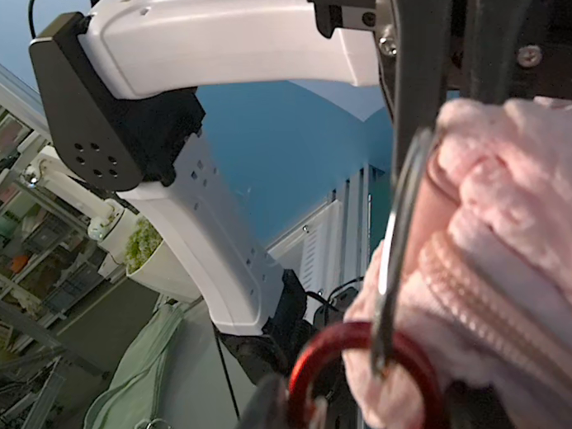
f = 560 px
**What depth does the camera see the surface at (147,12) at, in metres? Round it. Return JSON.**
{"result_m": 0.33}

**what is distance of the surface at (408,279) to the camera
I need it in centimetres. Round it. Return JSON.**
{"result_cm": 10}

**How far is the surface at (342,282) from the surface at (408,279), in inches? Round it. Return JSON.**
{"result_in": 27}

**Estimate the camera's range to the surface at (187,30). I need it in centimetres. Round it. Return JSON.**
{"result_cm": 32}

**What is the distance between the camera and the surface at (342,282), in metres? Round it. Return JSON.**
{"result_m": 0.77}

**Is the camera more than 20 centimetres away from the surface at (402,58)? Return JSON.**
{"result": false}

